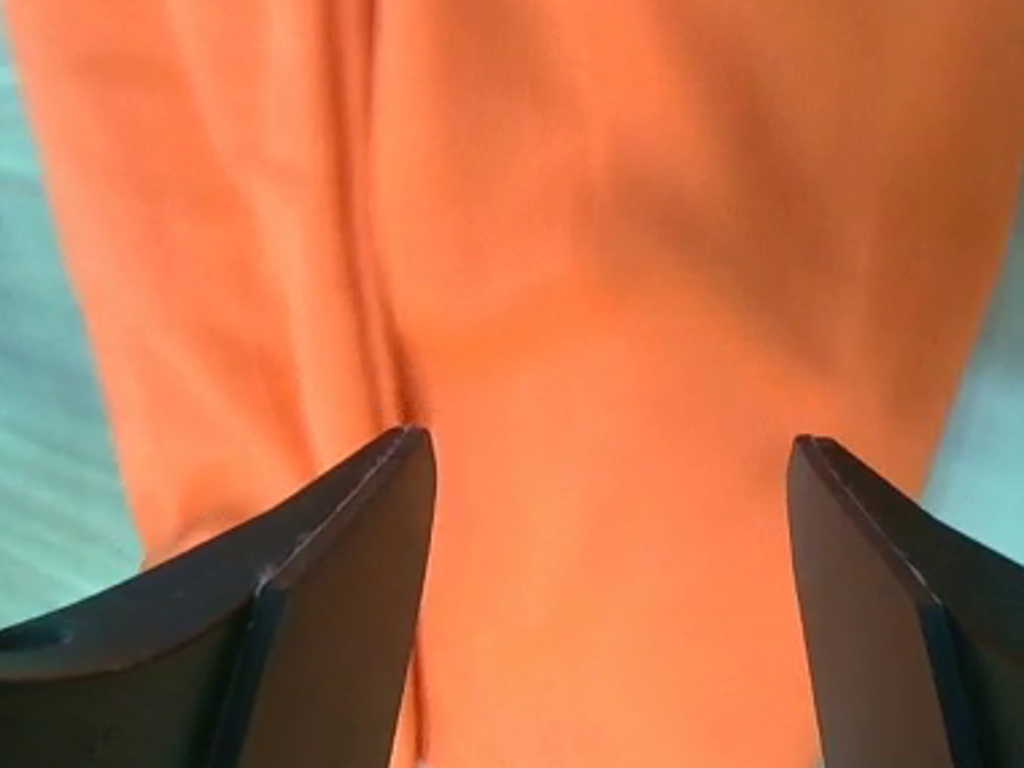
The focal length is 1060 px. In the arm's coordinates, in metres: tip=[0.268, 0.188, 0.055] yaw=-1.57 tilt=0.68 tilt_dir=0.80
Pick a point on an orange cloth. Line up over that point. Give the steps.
Orange cloth: pixel (532, 63)
Going straight down, the gripper lands at: (725, 348)
Offset right in the image ≈ -0.037 m
Offset up in the image ≈ 0.045 m
Image right, in the arm's axes = (cos(yaw), sin(yaw)) = (cos(-1.57), sin(-1.57)) = (0.001, -1.000)
Image up, in the arm's axes = (-sin(yaw), cos(yaw)) = (1.000, 0.001)
Move = offset right × image right + offset up × image up = -0.037 × (0.001, -1.000) + 0.045 × (1.000, 0.001) = (0.045, 0.037) m
Goal = tip + move = (0.268, 0.188) + (0.045, 0.037) = (0.313, 0.225) m
Distance to move = √(0.045² + 0.037²) = 0.058 m
Lined up already (within 0.02 m)? 0.058 ≥ 0.02, so no
